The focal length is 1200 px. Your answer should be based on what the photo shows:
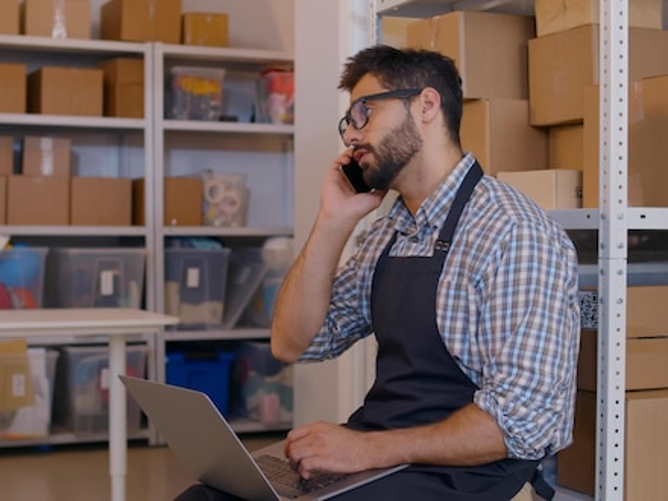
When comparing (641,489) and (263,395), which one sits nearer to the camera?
(641,489)

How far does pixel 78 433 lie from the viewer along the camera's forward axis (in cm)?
527

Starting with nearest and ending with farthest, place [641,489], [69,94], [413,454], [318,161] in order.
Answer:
1. [413,454]
2. [641,489]
3. [318,161]
4. [69,94]

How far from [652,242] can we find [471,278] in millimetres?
1088

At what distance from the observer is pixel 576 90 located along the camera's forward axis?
2.66m

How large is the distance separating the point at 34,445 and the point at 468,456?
146 inches

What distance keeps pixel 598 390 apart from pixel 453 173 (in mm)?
517

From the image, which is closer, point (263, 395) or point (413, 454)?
point (413, 454)

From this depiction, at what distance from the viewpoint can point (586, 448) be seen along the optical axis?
2.57 m

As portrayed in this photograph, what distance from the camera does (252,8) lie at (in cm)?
614

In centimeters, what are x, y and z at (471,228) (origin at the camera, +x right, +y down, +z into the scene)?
(24, -4, 212)

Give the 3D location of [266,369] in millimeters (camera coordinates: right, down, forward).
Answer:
(-315, 555, 5592)

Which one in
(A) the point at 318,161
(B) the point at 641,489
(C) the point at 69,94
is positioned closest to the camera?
(B) the point at 641,489

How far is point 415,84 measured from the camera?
2229mm

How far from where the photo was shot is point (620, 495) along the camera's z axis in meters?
2.34

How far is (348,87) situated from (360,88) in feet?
0.17

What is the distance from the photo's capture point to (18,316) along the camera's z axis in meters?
3.73

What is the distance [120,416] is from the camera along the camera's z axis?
12.4 ft

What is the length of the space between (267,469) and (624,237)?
0.81 m

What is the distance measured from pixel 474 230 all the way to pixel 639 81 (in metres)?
0.68

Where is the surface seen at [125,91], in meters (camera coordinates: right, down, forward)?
(-0.95, -0.73, 5.47)

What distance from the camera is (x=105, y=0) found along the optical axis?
19.2 ft

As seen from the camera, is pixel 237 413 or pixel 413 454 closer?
pixel 413 454
